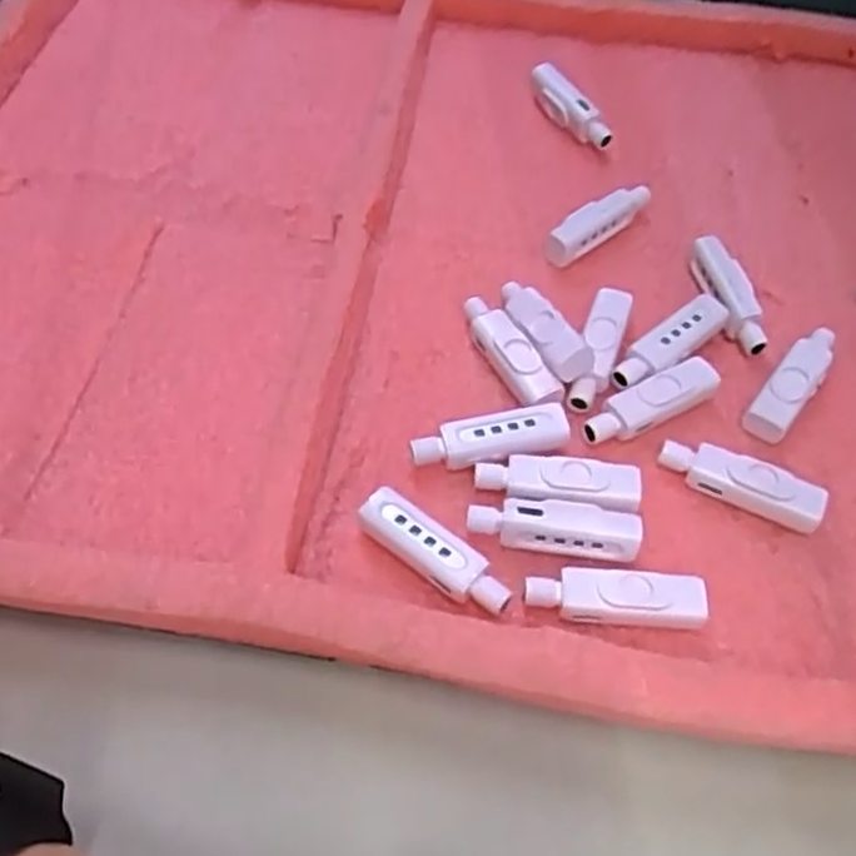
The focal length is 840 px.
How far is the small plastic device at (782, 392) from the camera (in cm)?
31.9
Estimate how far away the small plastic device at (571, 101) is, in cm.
40.9
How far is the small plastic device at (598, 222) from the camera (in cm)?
36.7
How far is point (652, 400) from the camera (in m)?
0.307
